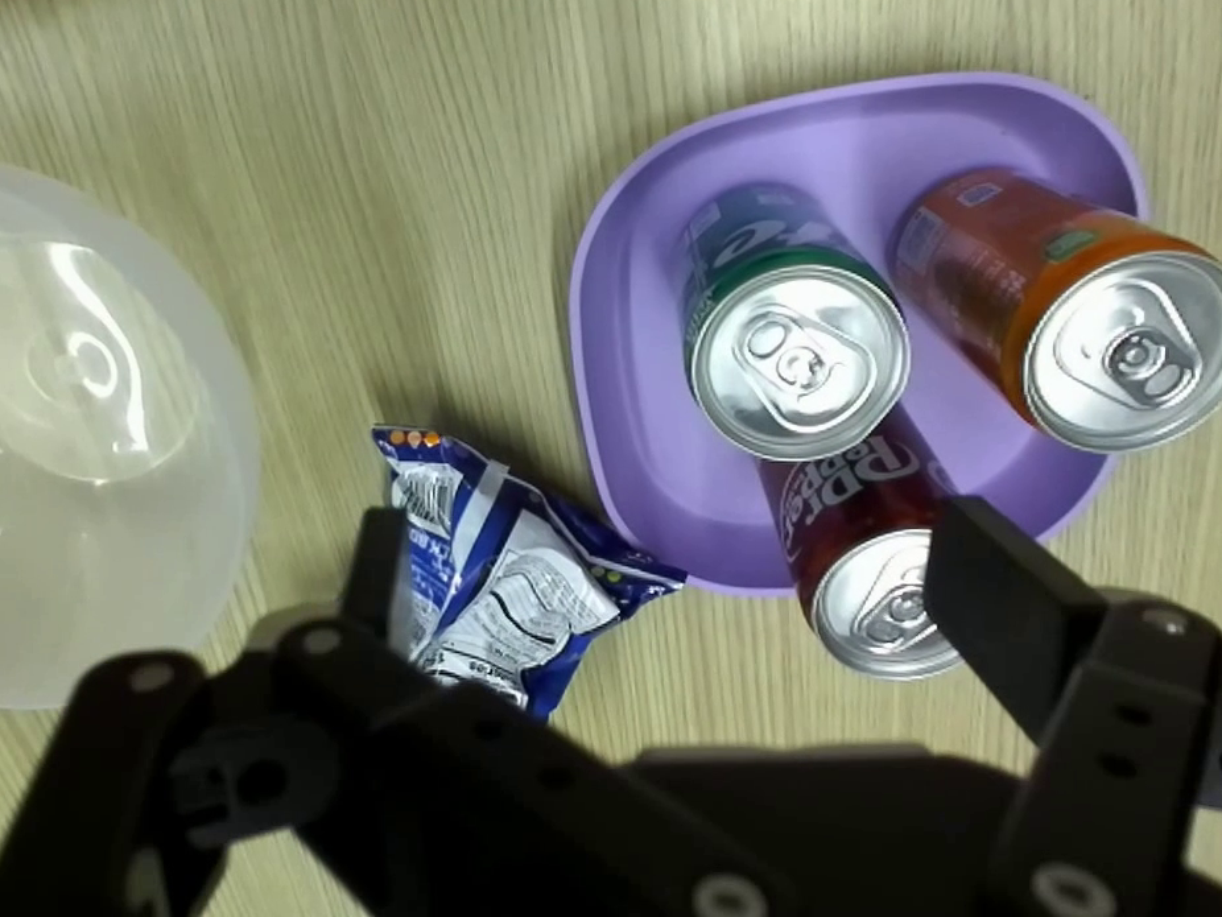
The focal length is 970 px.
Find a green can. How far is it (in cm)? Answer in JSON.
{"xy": [796, 322], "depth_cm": 25.5}
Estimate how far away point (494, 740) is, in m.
0.09
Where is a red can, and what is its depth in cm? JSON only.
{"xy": [862, 521], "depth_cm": 28.0}
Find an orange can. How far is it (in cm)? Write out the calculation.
Pixel: (1074, 304)
Opposite edges: (1021, 417), (1109, 209)
Size in the image = √((1109 − 1021)² + (417 − 209)²) = 226 px
Actual size ≈ 6.1 cm
Distance from the camera = focal length × actual size ÷ size in the image = 970 × 6.1 ÷ 226 = 26.2 cm
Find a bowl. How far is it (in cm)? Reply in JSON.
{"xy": [85, 587], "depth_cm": 39.5}
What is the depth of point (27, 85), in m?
0.35
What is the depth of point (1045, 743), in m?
0.09
